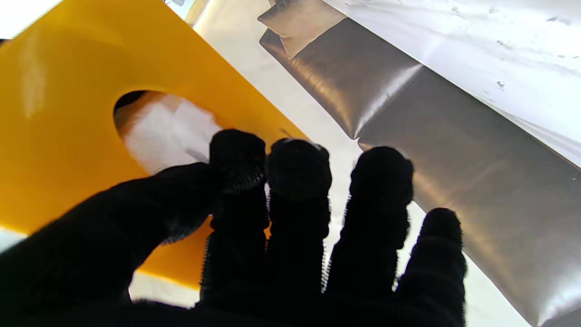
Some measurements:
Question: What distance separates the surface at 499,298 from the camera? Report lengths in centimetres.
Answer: The distance from the camera to the surface at 499,298 is 35.9cm.

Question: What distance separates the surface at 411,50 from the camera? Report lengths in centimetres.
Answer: The distance from the camera to the surface at 411,50 is 42.3cm.

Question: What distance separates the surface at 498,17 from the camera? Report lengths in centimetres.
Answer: The distance from the camera to the surface at 498,17 is 18.6cm.

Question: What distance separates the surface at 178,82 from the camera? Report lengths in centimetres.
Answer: The distance from the camera to the surface at 178,82 is 11.3cm.

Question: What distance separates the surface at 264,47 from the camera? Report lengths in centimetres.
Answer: The distance from the camera to the surface at 264,47 is 65.2cm.

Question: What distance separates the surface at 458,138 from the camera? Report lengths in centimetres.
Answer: The distance from the camera to the surface at 458,138 is 40.4cm.

